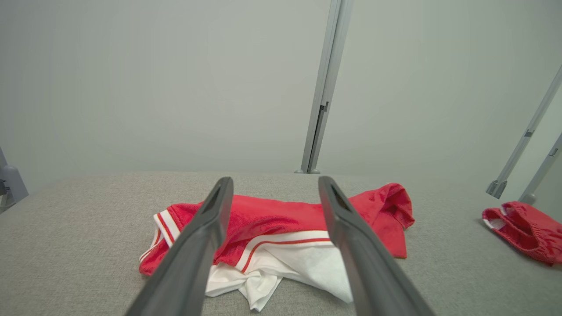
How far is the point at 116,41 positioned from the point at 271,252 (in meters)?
0.625

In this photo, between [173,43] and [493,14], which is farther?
[493,14]

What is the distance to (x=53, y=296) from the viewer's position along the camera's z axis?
7.43 inches

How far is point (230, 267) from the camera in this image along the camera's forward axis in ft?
0.751

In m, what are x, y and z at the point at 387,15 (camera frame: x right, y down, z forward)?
(0.330, -0.430, 0.656)

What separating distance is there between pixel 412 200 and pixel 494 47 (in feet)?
2.480

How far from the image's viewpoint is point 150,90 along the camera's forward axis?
586 mm

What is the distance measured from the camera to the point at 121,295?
201 millimetres

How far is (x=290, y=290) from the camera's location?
227 millimetres

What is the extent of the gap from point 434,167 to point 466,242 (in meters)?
0.680

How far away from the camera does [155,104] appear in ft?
1.980

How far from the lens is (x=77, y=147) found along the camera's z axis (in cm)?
59.7

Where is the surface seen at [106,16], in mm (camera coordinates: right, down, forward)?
(-420, -331, 496)

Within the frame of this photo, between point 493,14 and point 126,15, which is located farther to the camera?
point 493,14

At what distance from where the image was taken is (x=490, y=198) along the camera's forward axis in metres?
0.521

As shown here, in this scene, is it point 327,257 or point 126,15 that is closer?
point 327,257

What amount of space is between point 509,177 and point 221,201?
4.581 ft

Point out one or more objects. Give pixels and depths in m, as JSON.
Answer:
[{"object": "garment", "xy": [271, 217], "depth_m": 0.227}]
